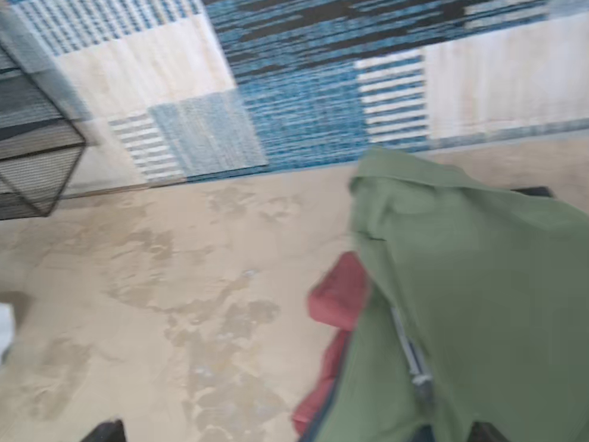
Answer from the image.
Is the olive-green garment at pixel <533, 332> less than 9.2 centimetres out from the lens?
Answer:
no
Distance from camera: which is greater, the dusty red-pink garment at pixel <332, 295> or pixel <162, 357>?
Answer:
pixel <162, 357>
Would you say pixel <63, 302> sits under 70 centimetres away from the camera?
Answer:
yes
